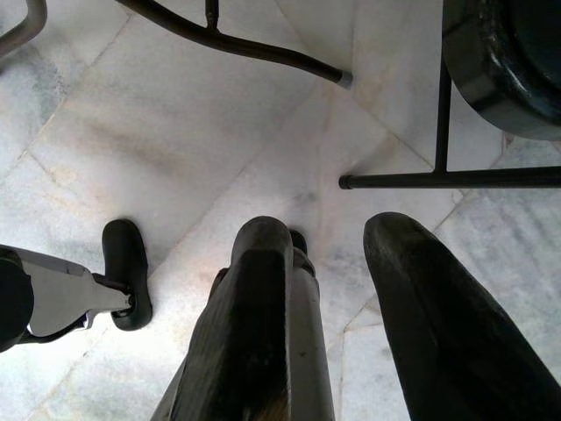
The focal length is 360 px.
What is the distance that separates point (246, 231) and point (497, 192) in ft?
2.109

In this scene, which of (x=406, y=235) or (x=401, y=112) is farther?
(x=401, y=112)

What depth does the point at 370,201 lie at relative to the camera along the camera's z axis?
24.14 inches

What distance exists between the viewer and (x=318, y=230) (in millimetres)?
616

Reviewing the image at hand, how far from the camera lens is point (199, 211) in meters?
0.617

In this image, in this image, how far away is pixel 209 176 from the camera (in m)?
0.614

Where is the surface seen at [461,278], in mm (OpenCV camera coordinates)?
(34, 14, 67)

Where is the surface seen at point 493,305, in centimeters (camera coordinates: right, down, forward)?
(3.8, 1.8, 6.4)

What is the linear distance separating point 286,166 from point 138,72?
0.302 metres

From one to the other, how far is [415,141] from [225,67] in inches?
13.70

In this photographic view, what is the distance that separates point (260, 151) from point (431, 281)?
21.94 inches

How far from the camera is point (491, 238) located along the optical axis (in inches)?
24.34

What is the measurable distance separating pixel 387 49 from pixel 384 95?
0.247ft

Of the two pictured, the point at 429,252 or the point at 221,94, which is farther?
the point at 221,94

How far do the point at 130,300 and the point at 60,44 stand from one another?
17.93 inches

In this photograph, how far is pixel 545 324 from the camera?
626 mm

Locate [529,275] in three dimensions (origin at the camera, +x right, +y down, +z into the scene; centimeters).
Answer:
(43.6, 12.0, 62.1)

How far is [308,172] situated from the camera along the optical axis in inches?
24.07

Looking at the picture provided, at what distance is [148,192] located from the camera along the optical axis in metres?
0.618

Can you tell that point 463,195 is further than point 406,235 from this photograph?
Yes

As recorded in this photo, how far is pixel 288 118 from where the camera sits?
1.988ft
